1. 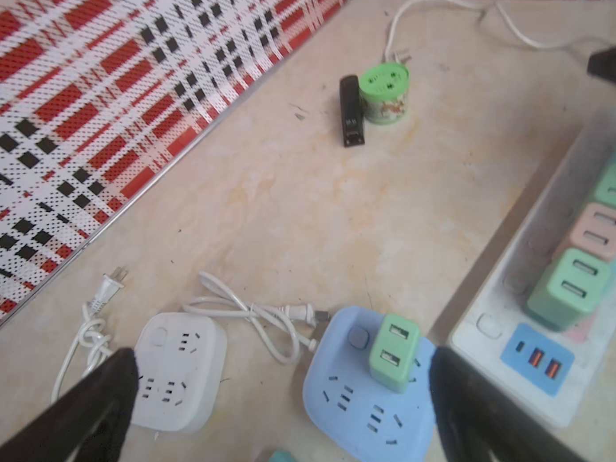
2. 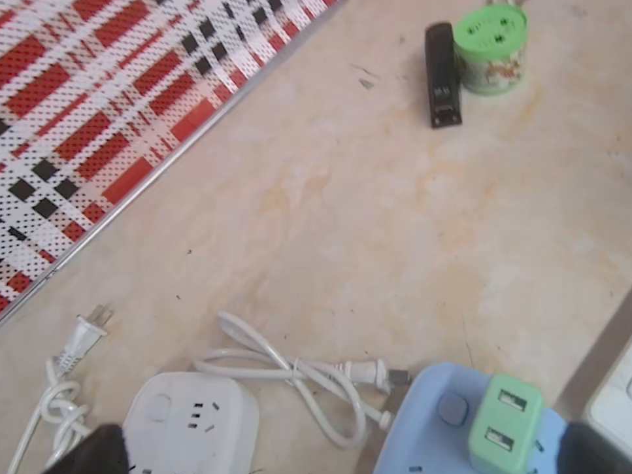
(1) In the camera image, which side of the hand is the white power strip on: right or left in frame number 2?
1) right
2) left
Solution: 2)
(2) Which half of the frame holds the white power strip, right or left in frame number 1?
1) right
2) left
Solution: 2)
